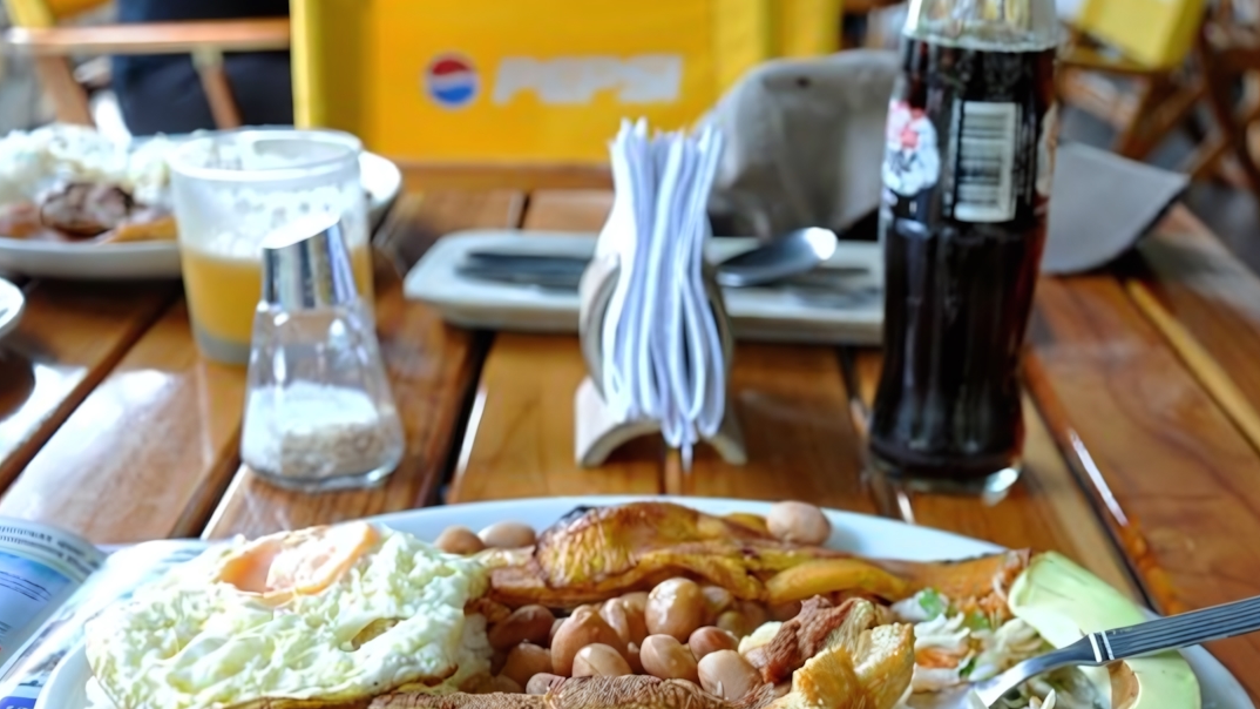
depth reading for the point at x=1103, y=531: 32 inches.
range to the fried egg: 24 inches.
distance from camera to the point at x=837, y=578: 27 inches.
3D distance between the point at x=1029, y=11 and the point at x=1103, y=531: 7 inches.
distance from camera to the point at x=1029, y=11: 30 inches.
sensor-to-point at x=936, y=301 distance: 32 inches.
